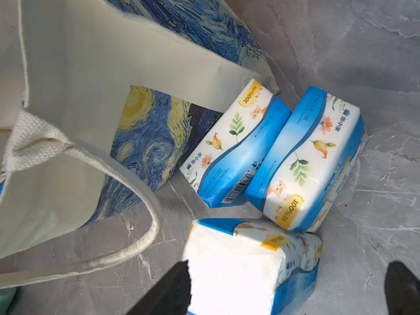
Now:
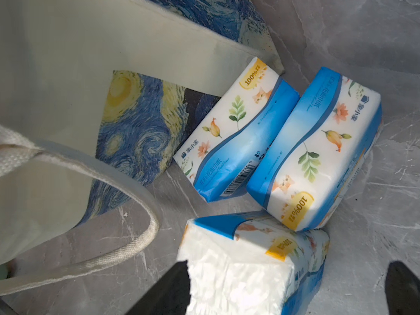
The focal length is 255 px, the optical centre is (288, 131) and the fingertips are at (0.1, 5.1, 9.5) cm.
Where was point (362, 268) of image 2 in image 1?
[352, 269]
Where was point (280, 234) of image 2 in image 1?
[274, 232]
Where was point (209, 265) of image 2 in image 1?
[211, 258]
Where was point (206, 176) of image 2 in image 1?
[208, 184]
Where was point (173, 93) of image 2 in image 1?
[179, 108]
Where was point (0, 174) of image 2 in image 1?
[38, 162]
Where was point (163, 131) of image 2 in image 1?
[168, 142]
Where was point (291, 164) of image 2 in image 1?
[284, 170]
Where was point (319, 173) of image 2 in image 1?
[308, 177]
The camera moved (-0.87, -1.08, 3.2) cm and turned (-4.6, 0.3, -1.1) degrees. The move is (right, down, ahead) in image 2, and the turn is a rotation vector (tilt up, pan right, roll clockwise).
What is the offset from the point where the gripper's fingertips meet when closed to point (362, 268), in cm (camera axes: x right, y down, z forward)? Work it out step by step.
Same point in image 1: (352, 269)
Lens distortion: small
Corrected for the turn = (352, 269) rotated by (4.6, -0.3, 1.1) degrees = (346, 245)
Disparity in y = 245 - 268 = -23 px
Pixels from centre = 245 - 131 = 114 px
Depth = (focal length · move down - pixels from centre · move ahead) / disparity = (255 · (-1.08) - 114 · 3.2) / (-23) = (-275.4 - 364.8) / (-23) = -640.2 / (-23) = 27.8 cm
Right of the camera ≈ 8.1 cm
Down from the camera ≈ 14.0 cm
Offset = (right, down, depth) - fingertips = (8.1, 14.0, 27.8) - (0.1, 5.1, 9.5) = (8.0, 8.9, 18.3) cm
If I closed now, would that point be between the fingertips? no
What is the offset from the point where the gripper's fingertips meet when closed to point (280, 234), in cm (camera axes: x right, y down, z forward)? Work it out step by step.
Same point in image 1: (274, 232)
Lens distortion: small
Corrected for the turn = (274, 232) rotated by (4.6, -0.3, 1.1) degrees = (271, 209)
Disparity in y = 209 - 234 = -25 px
Pixels from centre = 209 - 131 = 78 px
Depth = (focal length · move down - pixels from centre · move ahead) / disparity = (255 · (-1.08) - 78 · 3.2) / (-25) = (-275.4 - 249.6) / (-25) = -525 / (-25) = 21.0 cm
Right of the camera ≈ -0.7 cm
Down from the camera ≈ 7.9 cm
Offset = (right, down, depth) - fingertips = (-0.7, 7.9, 21.0) - (0.1, 5.1, 9.5) = (-0.8, 2.8, 11.5) cm
If I closed now, would that point be between the fingertips? no
